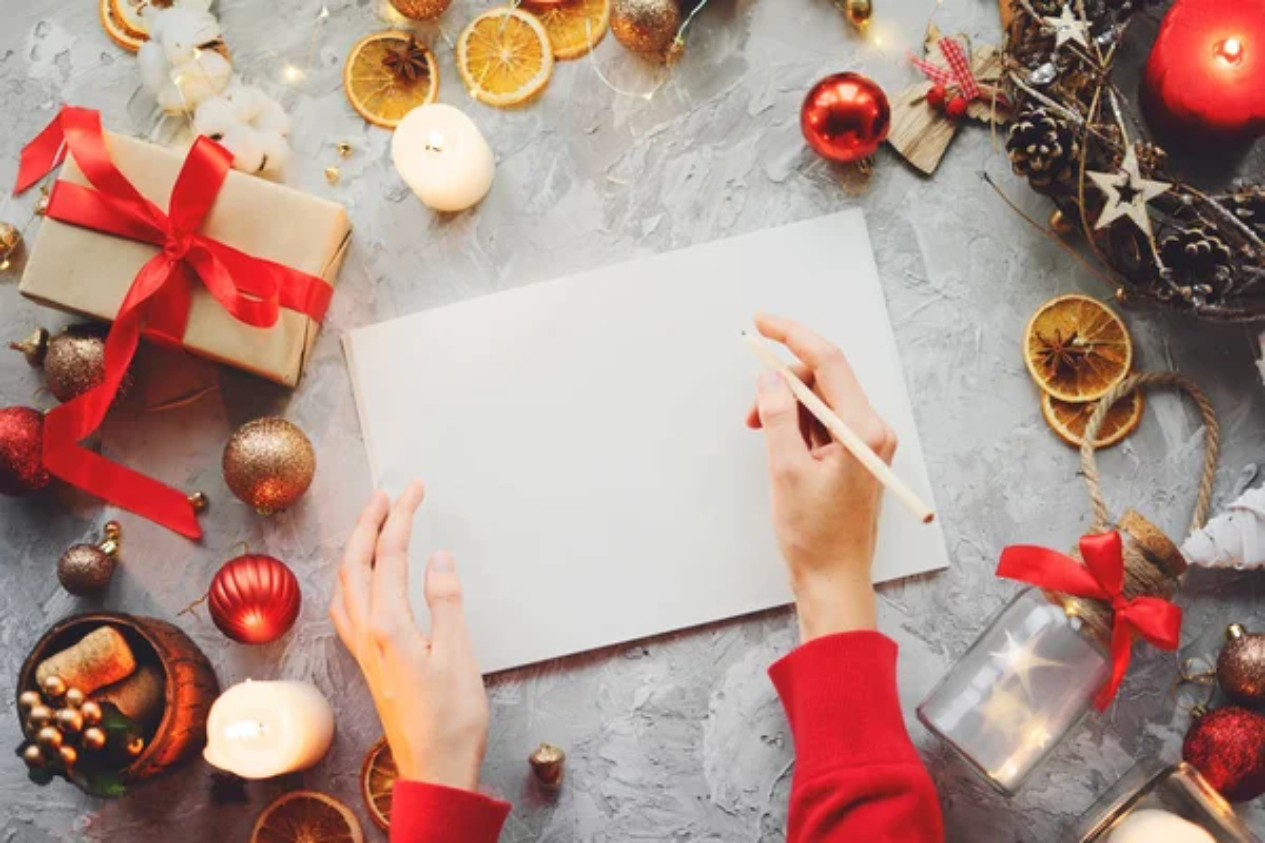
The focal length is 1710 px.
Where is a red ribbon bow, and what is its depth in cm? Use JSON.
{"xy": [150, 291], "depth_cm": 95.9}
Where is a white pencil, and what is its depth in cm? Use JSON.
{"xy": [842, 430], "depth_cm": 90.5}
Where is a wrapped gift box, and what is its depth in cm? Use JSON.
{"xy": [230, 222], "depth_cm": 97.6}
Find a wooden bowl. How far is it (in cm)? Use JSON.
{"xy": [176, 688], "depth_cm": 94.5}
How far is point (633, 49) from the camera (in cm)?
100.9
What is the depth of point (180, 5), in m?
1.012
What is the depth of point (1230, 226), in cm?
93.7
